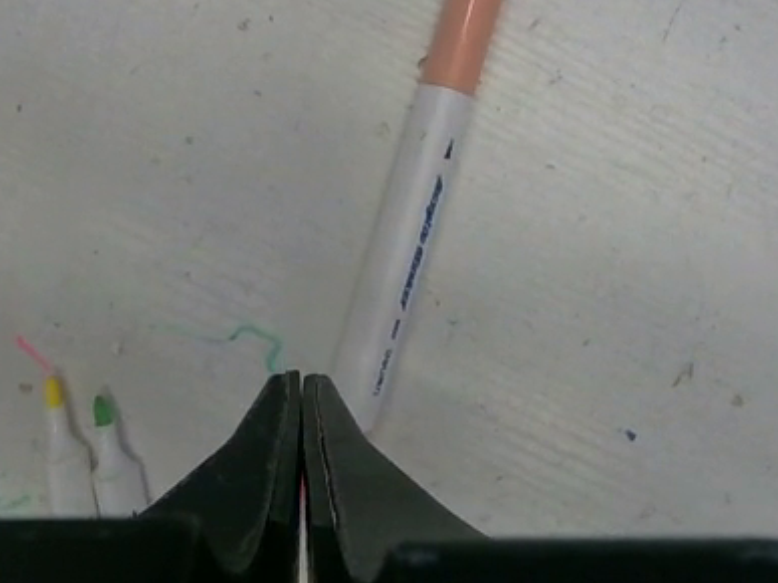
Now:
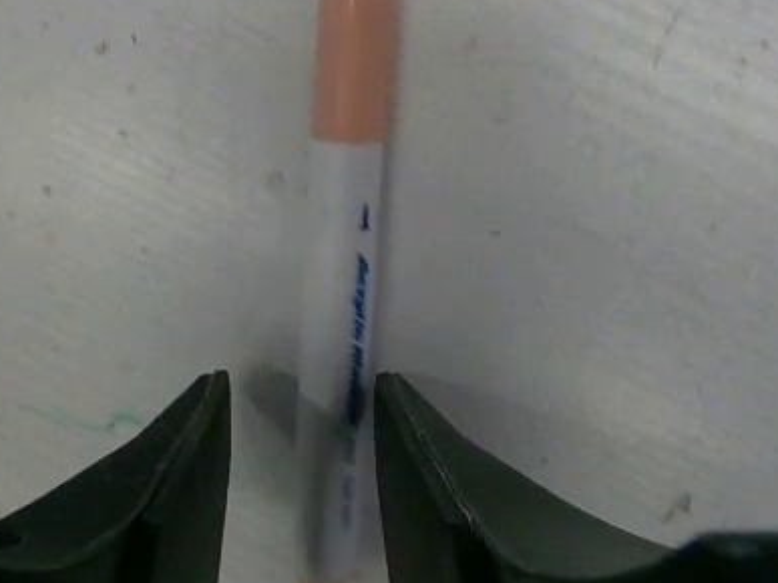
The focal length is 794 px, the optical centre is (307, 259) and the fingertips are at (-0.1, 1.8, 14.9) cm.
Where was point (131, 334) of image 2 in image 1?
[253, 258]
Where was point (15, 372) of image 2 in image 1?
[148, 297]
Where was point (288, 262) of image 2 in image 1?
[385, 191]
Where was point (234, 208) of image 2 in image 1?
[347, 150]
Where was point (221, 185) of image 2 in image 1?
[337, 133]
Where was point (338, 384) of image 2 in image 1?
[402, 277]
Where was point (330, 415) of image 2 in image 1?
[392, 300]
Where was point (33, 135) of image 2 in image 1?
[179, 95]
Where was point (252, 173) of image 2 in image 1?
[363, 123]
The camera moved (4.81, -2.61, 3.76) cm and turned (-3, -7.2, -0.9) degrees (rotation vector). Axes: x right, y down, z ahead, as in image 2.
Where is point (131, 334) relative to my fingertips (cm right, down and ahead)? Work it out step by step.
In image 1: (253, 258)
Lens distortion: small
With the camera's turn undone = (253, 258) rotated by (3, 7.2, 0.9) degrees = (353, 216)
Disparity in x = 353 - 131 = 222 px
Pixels from centre = 353 - 307 = 46 px
Depth = (focal length × move right - pixels from centre × move ahead) / disparity = (794 × 4.81 - 46 × 3.76) / 222 = (3819.14 - 172.96) / 222 = 3646.18 / 222 = 16.4 cm
Right of the camera = (x - centre x) × depth / focal length = (131 - 307) × 16.4 / 794 = -3.6 cm
Down from the camera = (y - centre y) × depth / focal length = (334 - 259) × 16.4 / 794 = 1.5 cm
Offset = (right, down, depth) - fingertips = (-3.6, 1.5, 16.4) - (-0.1, 1.8, 14.9) = (-3.5, -0.3, 1.5) cm
Between the fingers? maybe
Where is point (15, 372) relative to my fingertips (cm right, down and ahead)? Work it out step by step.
In image 1: (148, 297)
Lens distortion: small
With the camera's turn undone = (148, 297) rotated by (3, 7.2, 0.9) degrees = (250, 253)
Disparity in x = 250 - 15 = 235 px
Pixels from centre = 250 - 307 = -57 px
Depth = (focal length × move right - pixels from centre × move ahead) / disparity = (794 × 4.81 - (-57) × 3.76) / 235 = (3819.14 - (-214.32)) / 235 = 4033.46 / 235 = 17.2 cm
Right of the camera = (x - centre x) × depth / focal length = (15 - 307) × 17.2 / 794 = -6.3 cm
Down from the camera = (y - centre y) × depth / focal length = (372 - 259) × 17.2 / 794 = 2.4 cm
Offset = (right, down, depth) - fingertips = (-6.3, 2.4, 17.2) - (-0.1, 1.8, 14.9) = (-6.2, 0.6, 2.3) cm
Between the fingers? no
